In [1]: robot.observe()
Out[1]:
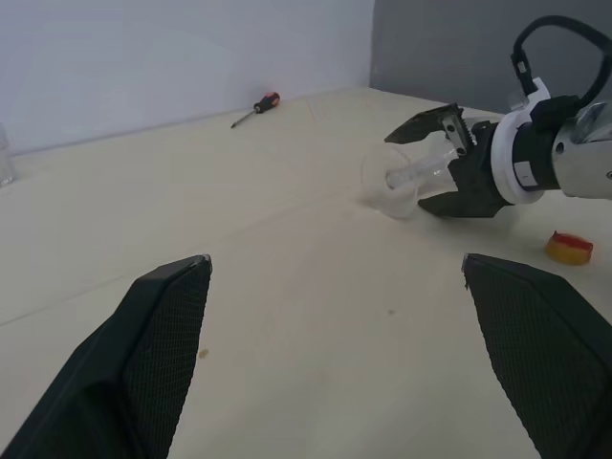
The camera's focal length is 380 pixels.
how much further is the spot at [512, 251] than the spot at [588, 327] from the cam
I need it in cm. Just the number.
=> 24.2
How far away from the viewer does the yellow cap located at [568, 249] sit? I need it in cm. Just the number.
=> 28.9
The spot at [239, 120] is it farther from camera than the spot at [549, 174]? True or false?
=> true
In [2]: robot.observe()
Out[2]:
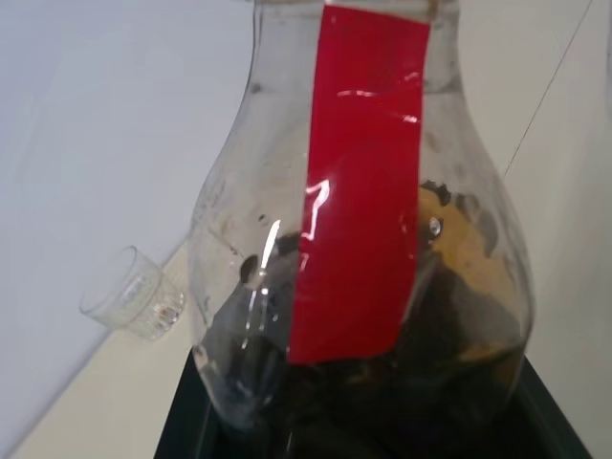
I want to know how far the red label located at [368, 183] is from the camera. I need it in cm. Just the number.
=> 8.5
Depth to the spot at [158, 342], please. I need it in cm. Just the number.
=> 39.2
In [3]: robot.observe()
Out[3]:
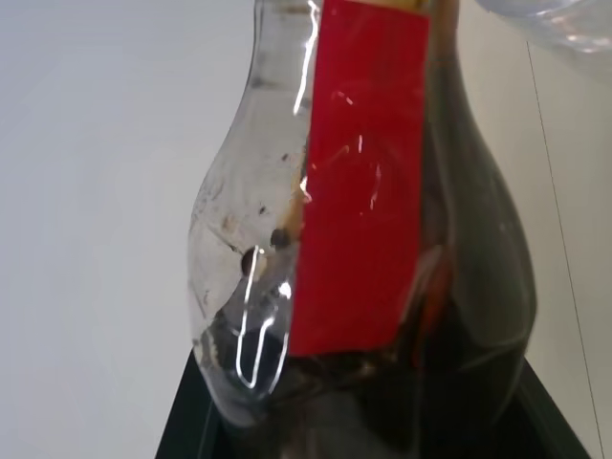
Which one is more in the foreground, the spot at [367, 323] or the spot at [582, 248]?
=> spot at [367, 323]
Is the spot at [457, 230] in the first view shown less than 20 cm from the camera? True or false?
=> false
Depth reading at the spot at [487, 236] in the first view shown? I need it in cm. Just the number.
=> 32.4
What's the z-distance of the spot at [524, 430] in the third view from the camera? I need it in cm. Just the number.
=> 6.2
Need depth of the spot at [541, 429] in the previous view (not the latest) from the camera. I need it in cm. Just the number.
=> 6.2
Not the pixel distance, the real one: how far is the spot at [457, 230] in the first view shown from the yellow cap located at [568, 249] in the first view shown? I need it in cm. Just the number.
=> 8.3
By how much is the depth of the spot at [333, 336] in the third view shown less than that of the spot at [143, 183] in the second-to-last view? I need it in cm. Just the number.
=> 39.7
